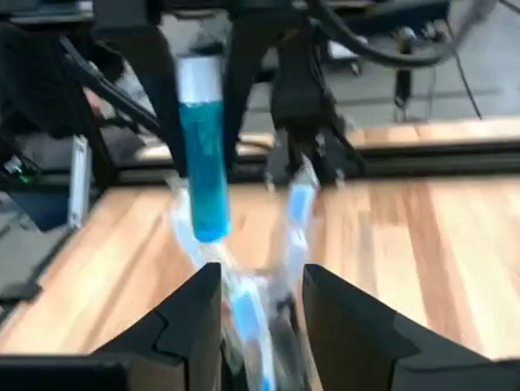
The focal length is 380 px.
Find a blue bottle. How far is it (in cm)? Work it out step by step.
Pixel: (198, 68)
Edges: (198, 57), (208, 242)
Size in pixels = √((208 - 198)² + (242 - 57)²) = 185 px
Actual size ≈ 8.9 cm
Distance = focal length × actual size / size in pixels = 380 × 8.9 / 185 = 18.3 cm
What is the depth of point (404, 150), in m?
0.599
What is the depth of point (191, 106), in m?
0.177
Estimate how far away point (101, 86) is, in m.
0.586
